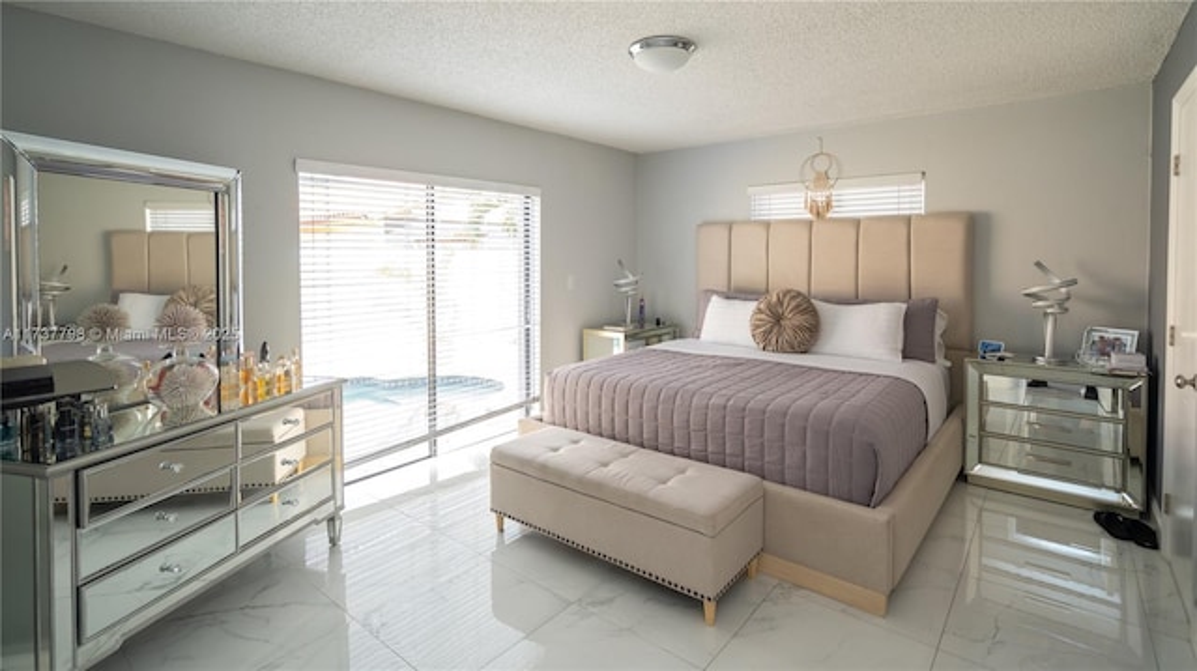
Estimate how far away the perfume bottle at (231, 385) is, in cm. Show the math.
Edges: (229, 361), (230, 410)
Physical span ≈ 20.0 cm
Span in the image = √((230 − 229)² + (410 − 361)²) = 49 px
Focal length ≈ 600 px
Distance from the camera = focal length × physical span / span in the image = 600 × 20.0 / 49 = 244.9 cm
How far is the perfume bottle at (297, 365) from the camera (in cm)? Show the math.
Edges: (297, 346), (298, 389)
Physical span ≈ 19.3 cm
Span in the image = √((298 − 297)² + (389 − 346)²) = 43 px
Distance from the camera = focal length × physical span / span in the image = 600 × 19.3 / 43 = 269.3 cm
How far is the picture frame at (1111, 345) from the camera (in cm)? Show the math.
Edges: (1080, 344), (1137, 348)
Physical span ≈ 33.0 cm
Span in the image = √((1137 − 1080)² + (348 − 344)²) = 57 px
Distance from the camera = focal length × physical span / span in the image = 600 × 33.0 / 57 = 347.4 cm
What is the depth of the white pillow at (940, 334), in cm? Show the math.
Edges: (941, 309), (943, 366)
Physical span ≈ 38.1 cm
Span in the image = √((943 − 941)² + (366 − 309)²) = 57 px
Distance from the camera = focal length × physical span / span in the image = 600 × 38.1 / 57 = 401.1 cm
